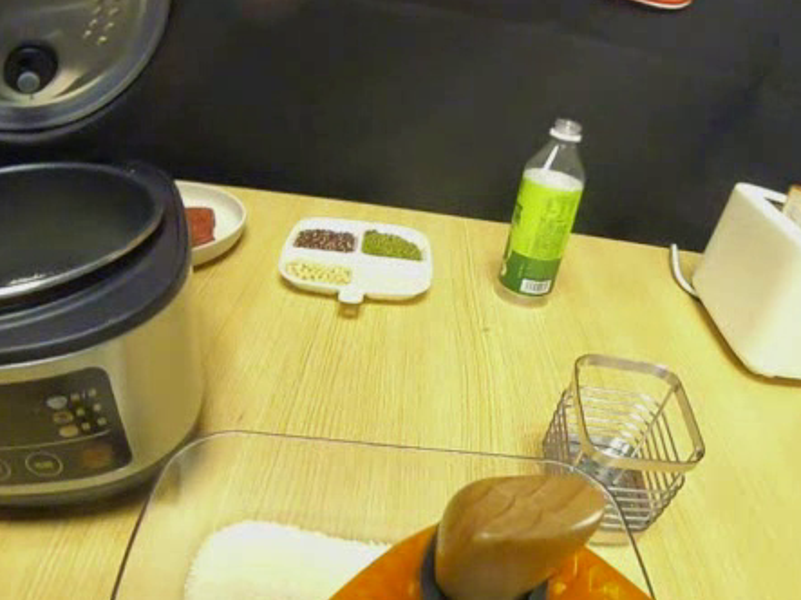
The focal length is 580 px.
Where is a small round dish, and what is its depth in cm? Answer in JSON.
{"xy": [205, 197], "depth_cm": 66.9}
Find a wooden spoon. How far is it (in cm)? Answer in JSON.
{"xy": [518, 519], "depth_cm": 10.5}
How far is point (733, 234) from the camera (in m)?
0.609
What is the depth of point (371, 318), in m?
0.523
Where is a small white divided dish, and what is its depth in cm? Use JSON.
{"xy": [357, 275], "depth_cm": 56.5}
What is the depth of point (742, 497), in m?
0.368
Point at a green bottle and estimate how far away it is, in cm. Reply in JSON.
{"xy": [550, 194], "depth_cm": 52.7}
